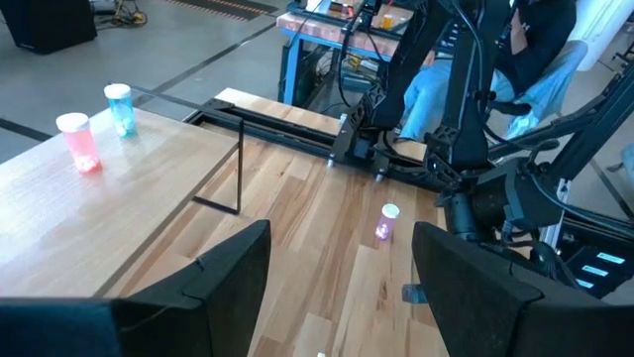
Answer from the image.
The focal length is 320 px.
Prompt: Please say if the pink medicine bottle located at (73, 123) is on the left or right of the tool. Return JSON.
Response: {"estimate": "left"}

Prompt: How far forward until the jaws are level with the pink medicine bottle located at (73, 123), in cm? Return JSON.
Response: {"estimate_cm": 22.3}

